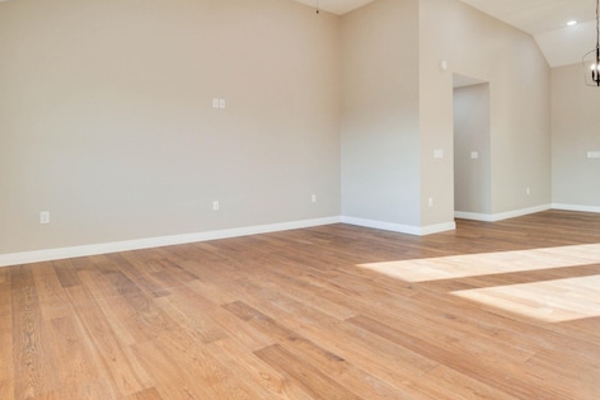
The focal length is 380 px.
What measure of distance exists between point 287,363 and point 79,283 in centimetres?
230

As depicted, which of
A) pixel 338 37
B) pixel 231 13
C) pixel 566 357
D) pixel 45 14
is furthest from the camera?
pixel 338 37

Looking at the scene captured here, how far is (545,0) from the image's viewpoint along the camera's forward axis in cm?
561

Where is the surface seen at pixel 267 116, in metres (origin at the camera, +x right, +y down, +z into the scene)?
(-0.47, -1.25, 5.58)

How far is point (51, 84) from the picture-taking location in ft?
13.3

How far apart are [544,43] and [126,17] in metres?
7.43

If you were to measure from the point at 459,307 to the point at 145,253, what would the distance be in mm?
3399

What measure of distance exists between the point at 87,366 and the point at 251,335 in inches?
33.1

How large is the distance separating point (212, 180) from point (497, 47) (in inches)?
207

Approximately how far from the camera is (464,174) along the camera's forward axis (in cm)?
668

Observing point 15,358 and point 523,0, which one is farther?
point 523,0

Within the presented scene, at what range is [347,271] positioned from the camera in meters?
3.59

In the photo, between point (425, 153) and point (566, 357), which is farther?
point (425, 153)

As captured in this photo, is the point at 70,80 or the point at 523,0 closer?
the point at 70,80

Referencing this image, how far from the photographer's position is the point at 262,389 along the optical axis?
1711 mm

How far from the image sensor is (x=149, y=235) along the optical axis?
4707 mm

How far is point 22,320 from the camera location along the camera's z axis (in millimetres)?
2554

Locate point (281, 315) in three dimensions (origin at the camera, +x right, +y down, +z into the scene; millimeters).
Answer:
(-120, 770, 2547)

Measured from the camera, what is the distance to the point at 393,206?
18.3 feet

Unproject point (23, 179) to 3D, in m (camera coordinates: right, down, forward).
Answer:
(-2.86, -0.22, 3.99)

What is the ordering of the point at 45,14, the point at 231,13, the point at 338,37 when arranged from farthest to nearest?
1. the point at 338,37
2. the point at 231,13
3. the point at 45,14

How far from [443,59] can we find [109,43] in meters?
4.40

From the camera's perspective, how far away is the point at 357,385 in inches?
67.6
